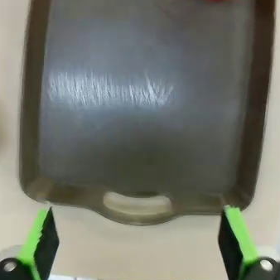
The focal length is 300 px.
From the lens, the spot at [146, 209] is about 36.7 cm away.
When the spot at [244, 279] and the spot at [228, 154] are compared by camera distance, the farther is the spot at [228, 154].
Of the pair the spot at [58, 265] and the spot at [259, 260], the one farther out is the spot at [58, 265].
The distance between the camera and the spot at [202, 159] comes out to 36.9 cm.
The camera sees the spot at [175, 109] at a depth of 35.4 cm.
The straight-line distance between the spot at [259, 260] and the spot at [175, 109] is 27.2 cm.
